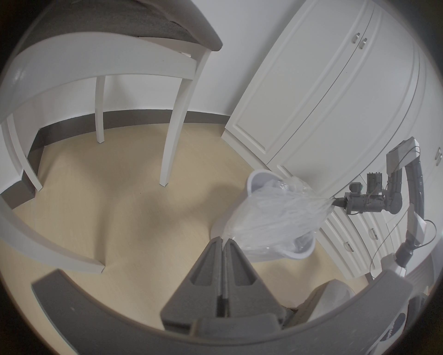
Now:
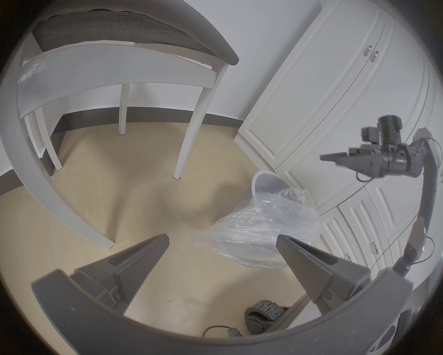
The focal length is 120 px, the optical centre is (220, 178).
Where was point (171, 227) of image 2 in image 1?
[163, 241]
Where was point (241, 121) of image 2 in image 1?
[227, 117]
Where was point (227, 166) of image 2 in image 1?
[217, 166]
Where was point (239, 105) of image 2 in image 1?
[224, 100]
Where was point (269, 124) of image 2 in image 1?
[257, 118]
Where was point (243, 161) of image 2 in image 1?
[233, 158]
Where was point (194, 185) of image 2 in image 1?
[183, 190]
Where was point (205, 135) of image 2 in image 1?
[190, 135]
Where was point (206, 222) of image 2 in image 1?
[201, 230]
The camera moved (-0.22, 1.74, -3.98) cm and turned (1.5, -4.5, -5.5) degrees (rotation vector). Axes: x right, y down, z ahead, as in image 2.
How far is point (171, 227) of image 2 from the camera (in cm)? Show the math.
In image 1: (163, 241)
Lens distortion: too large to triangulate
Estimated depth ≈ 34.7 cm
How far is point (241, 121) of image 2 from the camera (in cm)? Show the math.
In image 1: (227, 117)
Lens distortion: small
With the camera's turn undone = (227, 117) rotated by (-1.5, 4.5, 5.5) degrees = (242, 122)
Disparity in x = 242 - 241 = 1 px, too small to triangulate
Estimated depth ≈ 110.9 cm
